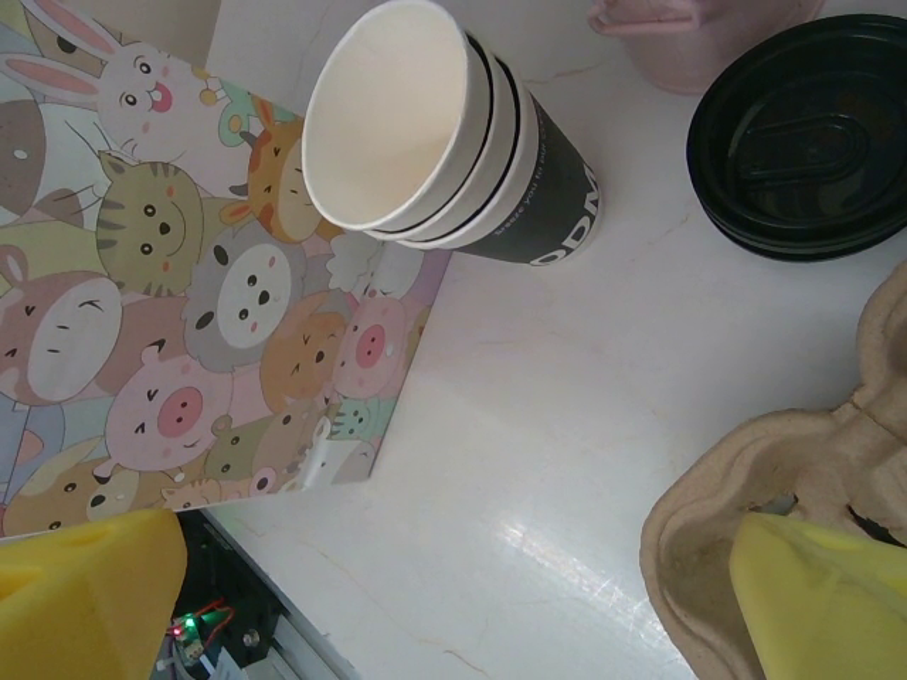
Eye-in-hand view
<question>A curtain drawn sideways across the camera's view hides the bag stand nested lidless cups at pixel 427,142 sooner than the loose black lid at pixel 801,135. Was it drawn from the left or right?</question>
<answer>left</answer>
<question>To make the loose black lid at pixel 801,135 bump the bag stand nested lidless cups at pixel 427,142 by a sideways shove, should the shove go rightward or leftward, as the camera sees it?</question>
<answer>leftward</answer>
